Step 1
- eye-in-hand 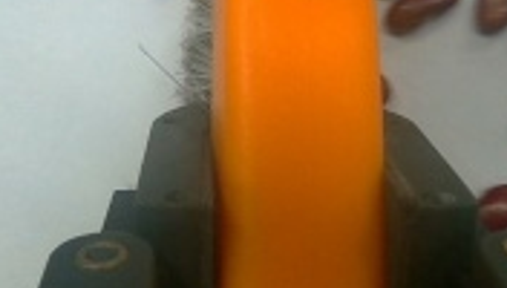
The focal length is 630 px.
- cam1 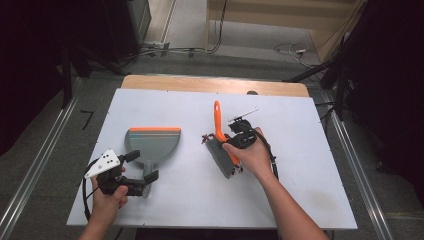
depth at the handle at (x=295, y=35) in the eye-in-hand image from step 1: 3.3 inches
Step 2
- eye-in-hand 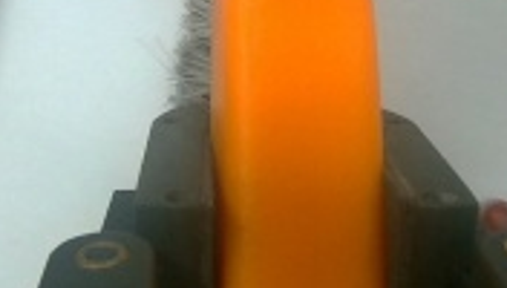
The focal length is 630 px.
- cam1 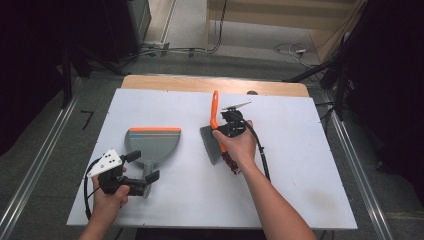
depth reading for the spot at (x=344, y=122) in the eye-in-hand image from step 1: 3.3 inches
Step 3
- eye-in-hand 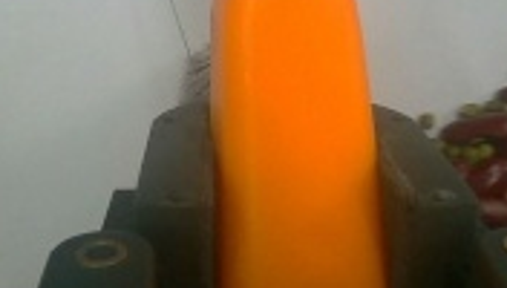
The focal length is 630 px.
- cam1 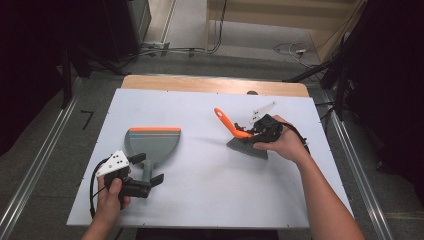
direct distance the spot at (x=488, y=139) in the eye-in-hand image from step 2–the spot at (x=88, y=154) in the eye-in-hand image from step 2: 3.7 inches
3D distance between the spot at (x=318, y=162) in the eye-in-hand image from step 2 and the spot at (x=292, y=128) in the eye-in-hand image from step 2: 0.2 inches
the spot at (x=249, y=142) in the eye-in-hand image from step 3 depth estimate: 3.6 inches
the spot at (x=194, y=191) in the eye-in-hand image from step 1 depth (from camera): 3.1 inches
